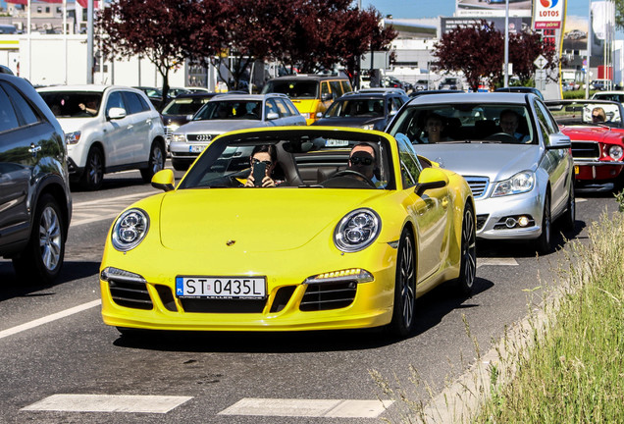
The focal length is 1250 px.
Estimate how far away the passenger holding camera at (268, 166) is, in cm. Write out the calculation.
Endpoints: (264, 144), (264, 187)
Real size ≈ 29.4 cm
Size in the image = 187 - 144 = 43 px
Distance from the camera = focal length × real size / size in the image = 1250 × 29.4 / 43 = 854.7 cm
